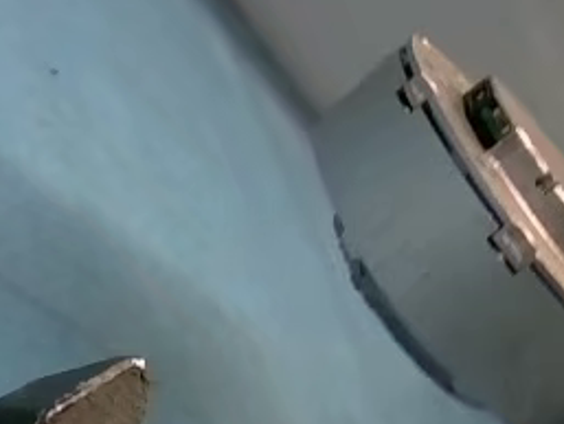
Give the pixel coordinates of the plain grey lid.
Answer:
(556, 231)

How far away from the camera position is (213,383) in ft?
0.761

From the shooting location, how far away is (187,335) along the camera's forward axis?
0.235 m

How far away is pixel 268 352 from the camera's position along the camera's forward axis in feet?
0.930

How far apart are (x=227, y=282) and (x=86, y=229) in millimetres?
78

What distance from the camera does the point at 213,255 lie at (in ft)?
0.960

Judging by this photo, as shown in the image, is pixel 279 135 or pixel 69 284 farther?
pixel 279 135

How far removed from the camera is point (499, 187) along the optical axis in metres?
0.137

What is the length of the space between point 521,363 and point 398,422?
0.254 m

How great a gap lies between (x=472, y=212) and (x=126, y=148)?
0.165 metres

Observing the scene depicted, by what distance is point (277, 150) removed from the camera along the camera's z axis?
484 mm

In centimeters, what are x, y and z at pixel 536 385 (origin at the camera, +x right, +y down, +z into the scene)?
(4.2, 2.9, 13.7)

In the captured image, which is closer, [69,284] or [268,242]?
[69,284]

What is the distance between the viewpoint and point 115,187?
0.821 ft

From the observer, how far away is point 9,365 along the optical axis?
0.158 m

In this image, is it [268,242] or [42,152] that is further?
[268,242]

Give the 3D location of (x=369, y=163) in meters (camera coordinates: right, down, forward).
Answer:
(0.015, -0.008, 0.143)

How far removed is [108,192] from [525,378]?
0.143 meters
